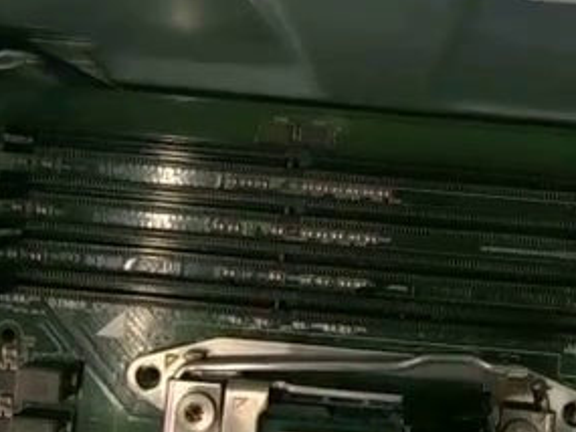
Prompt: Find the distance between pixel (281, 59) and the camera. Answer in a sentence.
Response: The depth is 15.7 cm.

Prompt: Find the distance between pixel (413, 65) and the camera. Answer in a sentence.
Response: The depth is 12.6 cm.

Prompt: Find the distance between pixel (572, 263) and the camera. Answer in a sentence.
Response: The depth is 17.2 cm.

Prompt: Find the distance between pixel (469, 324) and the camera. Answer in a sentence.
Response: The depth is 17.6 cm.

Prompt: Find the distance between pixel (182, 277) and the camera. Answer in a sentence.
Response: The depth is 18.4 cm.

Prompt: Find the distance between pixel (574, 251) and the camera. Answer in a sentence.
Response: The depth is 17.2 cm.

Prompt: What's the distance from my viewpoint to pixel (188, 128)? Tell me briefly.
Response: Estimated at 18.3 cm.

